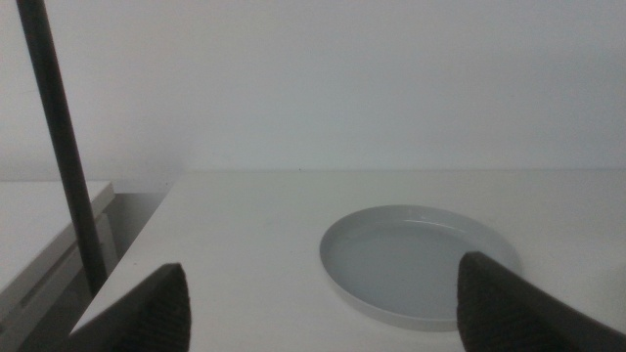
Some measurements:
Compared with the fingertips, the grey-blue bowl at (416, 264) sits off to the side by 9.4 cm to the right.
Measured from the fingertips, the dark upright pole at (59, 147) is 36.0 cm away.
